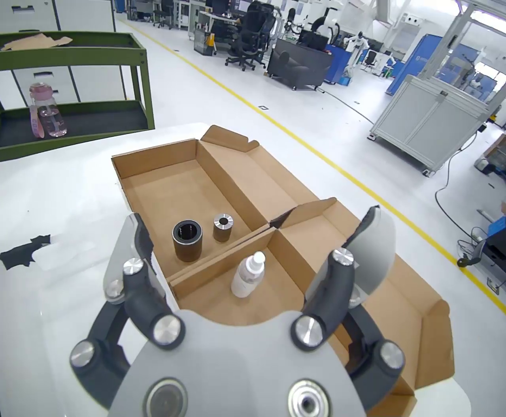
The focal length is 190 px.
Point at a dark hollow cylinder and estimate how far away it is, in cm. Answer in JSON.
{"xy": [187, 240], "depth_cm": 31.7}
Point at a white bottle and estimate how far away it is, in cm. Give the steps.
Location: (247, 275)
Edges: (237, 268), (261, 280)
Size in pixels = √((261 - 237)² + (280 - 268)²) = 27 px
Physical size ≈ 4.0 cm
Depth = focal length · physical size / size in pixels = 190 · 4.0 / 27 = 28.1 cm
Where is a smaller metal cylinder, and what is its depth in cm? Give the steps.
Location: (222, 228)
Edges: (222, 242), (223, 213)
Size in pixels = √((223 - 222)² + (242 - 213)²) = 29 px
Physical size ≈ 6.1 cm
Depth = focal length · physical size / size in pixels = 190 · 6.1 / 29 = 40.0 cm
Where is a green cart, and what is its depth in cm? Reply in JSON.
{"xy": [105, 115], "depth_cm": 95.2}
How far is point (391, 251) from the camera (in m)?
0.082
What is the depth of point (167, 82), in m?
2.470
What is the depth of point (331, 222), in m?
0.495
